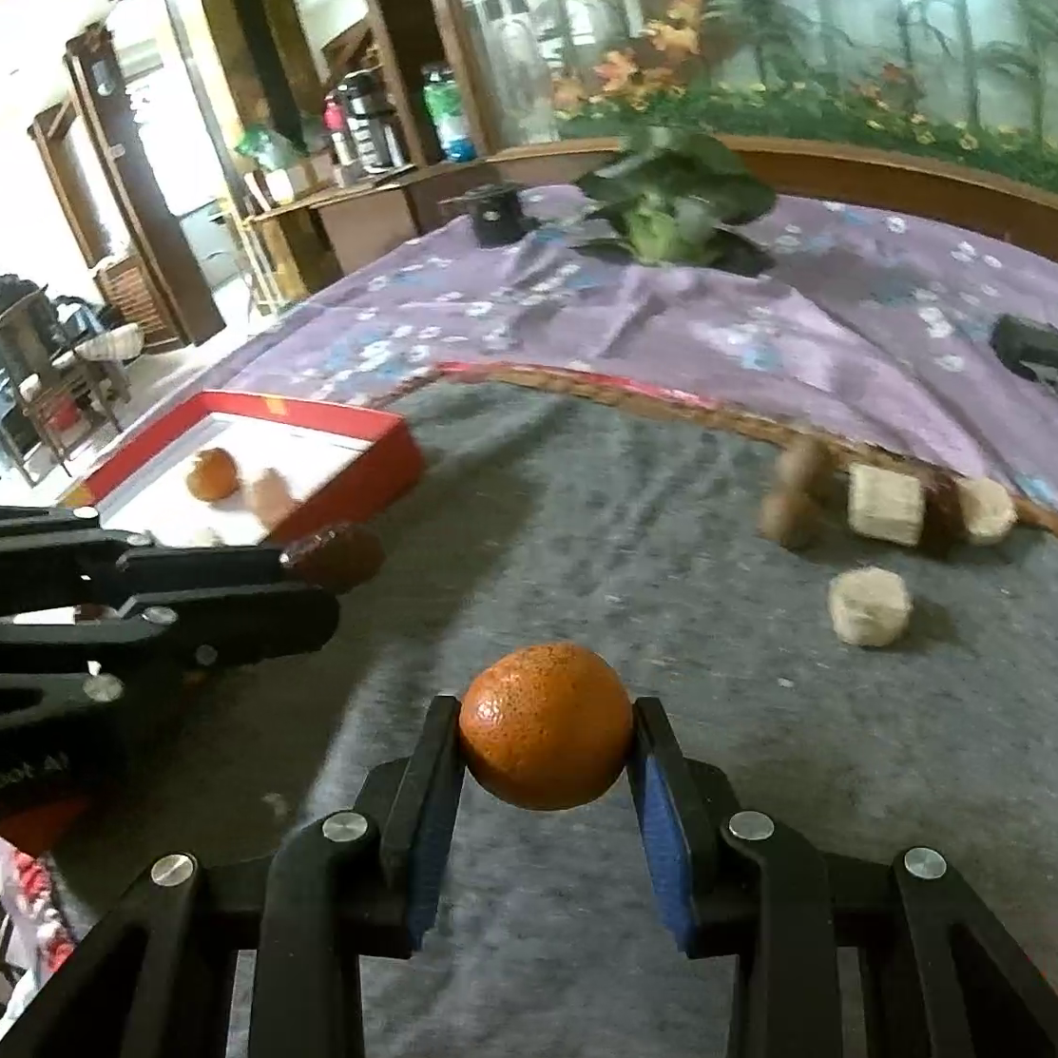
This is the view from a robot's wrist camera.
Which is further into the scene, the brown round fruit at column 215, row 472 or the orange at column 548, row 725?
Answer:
brown round fruit
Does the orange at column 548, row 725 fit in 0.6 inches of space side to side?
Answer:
No
